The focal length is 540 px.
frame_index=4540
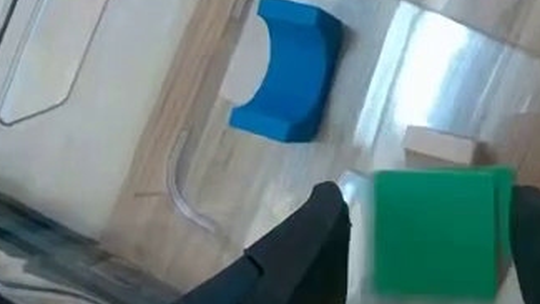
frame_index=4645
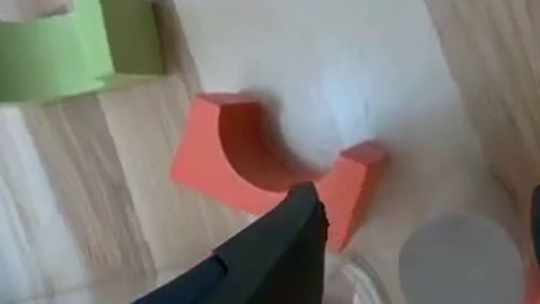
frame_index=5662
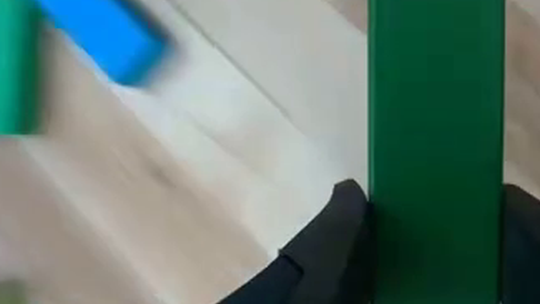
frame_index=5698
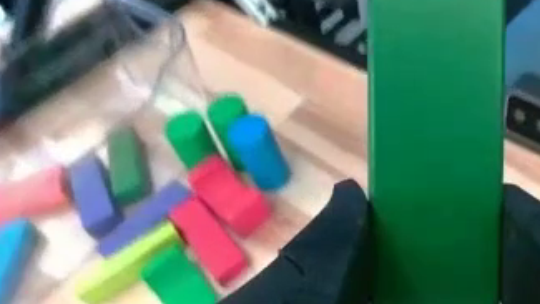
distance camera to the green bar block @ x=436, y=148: 93 mm.
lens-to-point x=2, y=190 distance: 494 mm.
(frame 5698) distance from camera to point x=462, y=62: 90 mm.
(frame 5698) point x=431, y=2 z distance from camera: 88 mm.
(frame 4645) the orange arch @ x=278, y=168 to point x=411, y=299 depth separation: 57 mm.
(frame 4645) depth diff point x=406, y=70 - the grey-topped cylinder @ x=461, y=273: 49 mm.
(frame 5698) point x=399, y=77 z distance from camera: 92 mm.
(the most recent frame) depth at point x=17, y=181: 494 mm.
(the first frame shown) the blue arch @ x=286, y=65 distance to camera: 250 mm.
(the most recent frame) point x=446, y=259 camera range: 95 mm.
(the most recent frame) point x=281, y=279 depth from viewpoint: 69 mm.
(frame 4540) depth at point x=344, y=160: 261 mm.
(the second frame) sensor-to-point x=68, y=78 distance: 199 mm.
